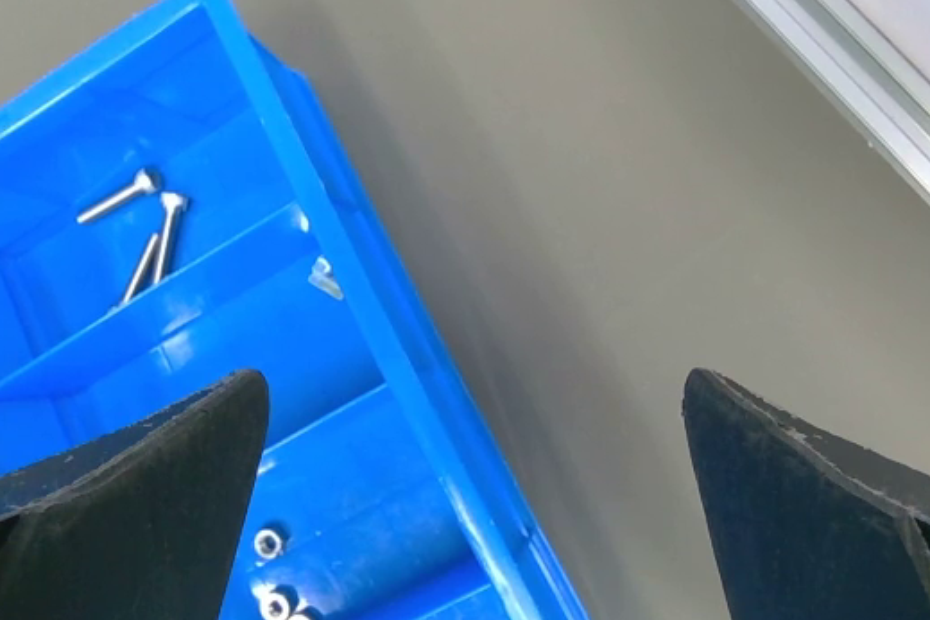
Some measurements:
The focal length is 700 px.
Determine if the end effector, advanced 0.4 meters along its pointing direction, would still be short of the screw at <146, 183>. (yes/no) No.
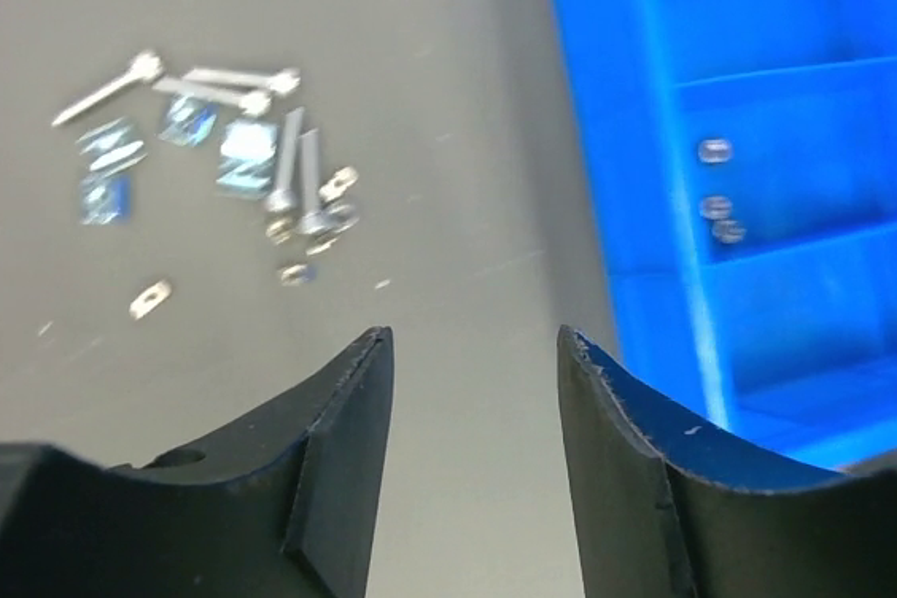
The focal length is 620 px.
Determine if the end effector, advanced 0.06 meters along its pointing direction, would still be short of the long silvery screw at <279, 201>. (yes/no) Yes.
